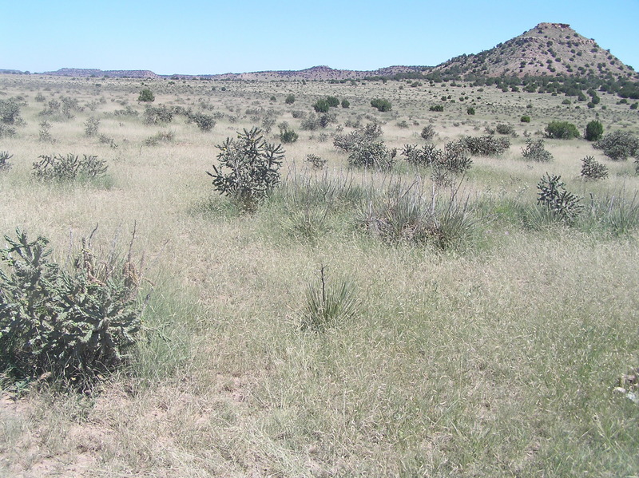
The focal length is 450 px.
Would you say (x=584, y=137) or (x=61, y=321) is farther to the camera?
(x=584, y=137)

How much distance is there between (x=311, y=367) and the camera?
3.35m

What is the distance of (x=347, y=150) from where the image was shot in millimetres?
15648

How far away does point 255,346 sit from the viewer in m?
3.63

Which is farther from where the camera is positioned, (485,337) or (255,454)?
(485,337)

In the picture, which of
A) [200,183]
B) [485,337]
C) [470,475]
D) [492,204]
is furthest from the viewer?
[200,183]

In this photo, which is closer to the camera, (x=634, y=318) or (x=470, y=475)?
(x=470, y=475)

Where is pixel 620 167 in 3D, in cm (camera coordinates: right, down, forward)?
(1090, -258, 1619)

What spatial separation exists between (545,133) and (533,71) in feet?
197

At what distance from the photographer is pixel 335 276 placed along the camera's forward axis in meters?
4.84

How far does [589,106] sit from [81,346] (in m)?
55.7

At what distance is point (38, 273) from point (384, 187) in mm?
6301

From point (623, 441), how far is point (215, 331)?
2945 millimetres

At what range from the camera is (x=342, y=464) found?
101 inches

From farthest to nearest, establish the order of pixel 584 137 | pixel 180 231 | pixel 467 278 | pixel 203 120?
pixel 584 137 → pixel 203 120 → pixel 180 231 → pixel 467 278

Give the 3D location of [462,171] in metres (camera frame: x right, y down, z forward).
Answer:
(4.06, -1.92, 12.65)

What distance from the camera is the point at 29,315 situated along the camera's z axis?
3.01m

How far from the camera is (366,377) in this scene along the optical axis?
318 centimetres

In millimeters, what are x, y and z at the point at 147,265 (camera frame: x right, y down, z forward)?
(-1976, 303, 5129)

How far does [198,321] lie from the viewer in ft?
12.8

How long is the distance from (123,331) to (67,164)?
26.3 ft

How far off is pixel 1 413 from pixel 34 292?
78 cm

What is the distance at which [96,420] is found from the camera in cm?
286
